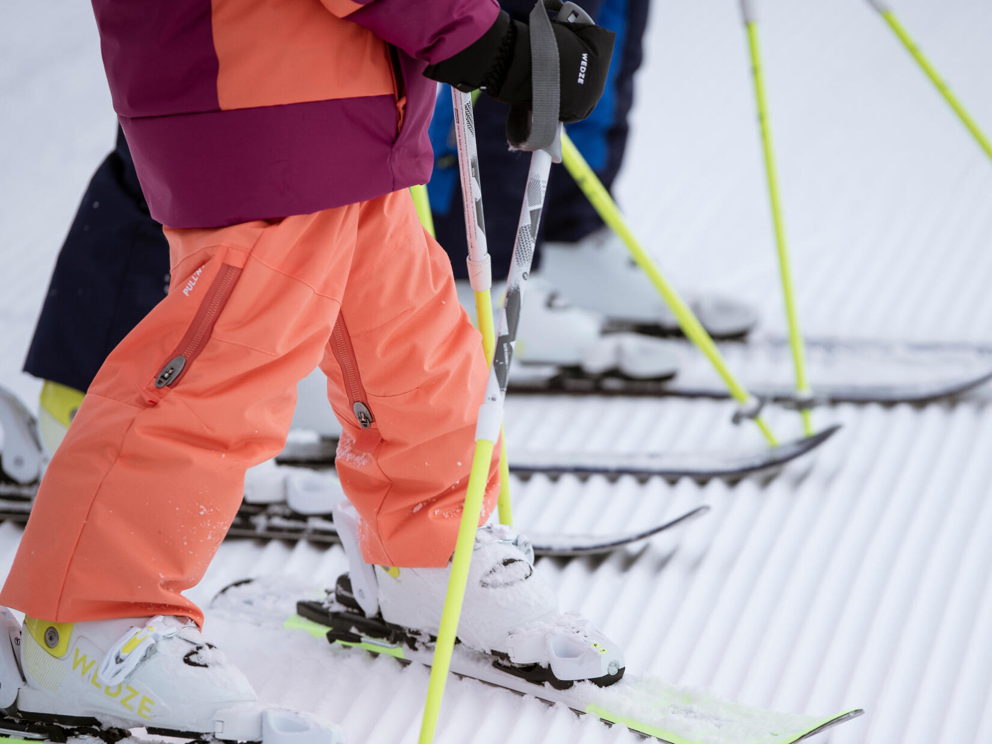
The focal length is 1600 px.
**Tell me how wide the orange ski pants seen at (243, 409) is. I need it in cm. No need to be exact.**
Approximately 39 cm.

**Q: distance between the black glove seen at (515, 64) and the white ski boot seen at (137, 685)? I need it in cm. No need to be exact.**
Approximately 52 cm.

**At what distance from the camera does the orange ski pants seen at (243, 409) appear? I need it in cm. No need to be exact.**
Approximately 112 cm.

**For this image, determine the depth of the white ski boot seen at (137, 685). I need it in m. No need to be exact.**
Approximately 1.18 m.

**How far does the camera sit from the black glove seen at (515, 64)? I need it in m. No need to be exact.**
Approximately 1.08 m.

